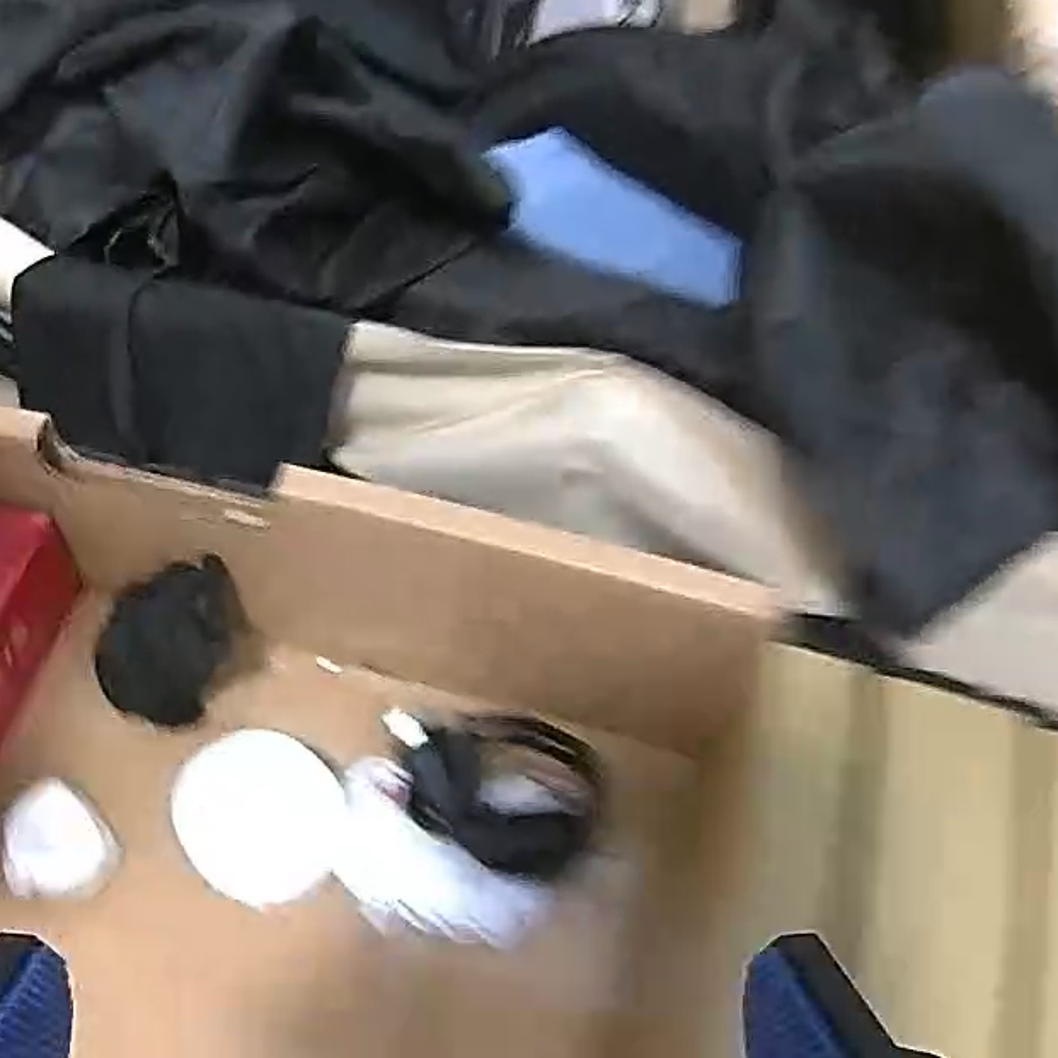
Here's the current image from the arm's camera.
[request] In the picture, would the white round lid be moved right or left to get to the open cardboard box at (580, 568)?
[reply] Right
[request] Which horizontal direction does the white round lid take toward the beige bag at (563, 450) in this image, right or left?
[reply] Right
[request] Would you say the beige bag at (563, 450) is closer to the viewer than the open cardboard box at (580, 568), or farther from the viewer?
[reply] Farther
